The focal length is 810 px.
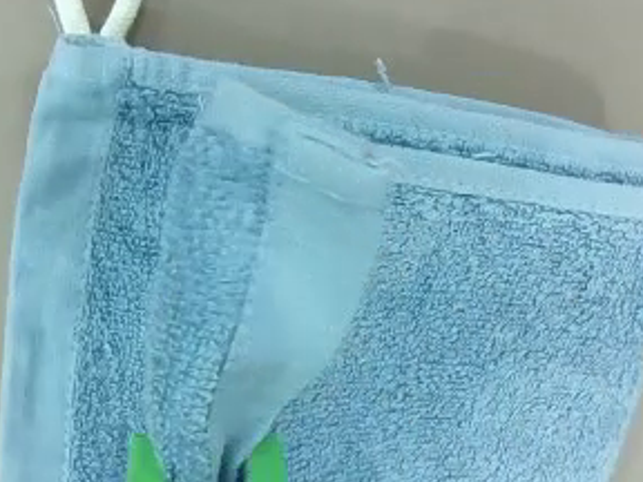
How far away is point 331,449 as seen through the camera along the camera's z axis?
0.614 ft

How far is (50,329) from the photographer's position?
0.583 ft

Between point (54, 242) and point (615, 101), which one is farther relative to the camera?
point (615, 101)

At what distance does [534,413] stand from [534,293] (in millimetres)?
35

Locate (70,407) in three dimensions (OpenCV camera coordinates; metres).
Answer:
(-0.061, 0.041, 0.188)

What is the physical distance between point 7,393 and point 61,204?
5.1 centimetres

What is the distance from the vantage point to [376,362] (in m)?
0.184

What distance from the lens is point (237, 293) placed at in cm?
16.6

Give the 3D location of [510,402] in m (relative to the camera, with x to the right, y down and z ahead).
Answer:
(0.047, 0.040, 0.195)

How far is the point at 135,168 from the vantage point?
16.6 centimetres

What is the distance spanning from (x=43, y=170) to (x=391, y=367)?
0.090 metres

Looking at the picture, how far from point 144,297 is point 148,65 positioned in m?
0.050

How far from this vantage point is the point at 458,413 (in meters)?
0.193

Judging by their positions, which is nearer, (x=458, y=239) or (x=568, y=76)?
(x=458, y=239)

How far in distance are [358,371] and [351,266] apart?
2.8cm

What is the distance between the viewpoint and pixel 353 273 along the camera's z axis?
17.1 cm

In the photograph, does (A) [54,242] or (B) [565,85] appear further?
(B) [565,85]

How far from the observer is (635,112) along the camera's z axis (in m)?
0.210

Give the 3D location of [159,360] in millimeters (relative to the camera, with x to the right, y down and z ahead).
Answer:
(-34, 25, 166)

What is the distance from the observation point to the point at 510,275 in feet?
0.595

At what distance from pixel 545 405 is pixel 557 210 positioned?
0.052 meters
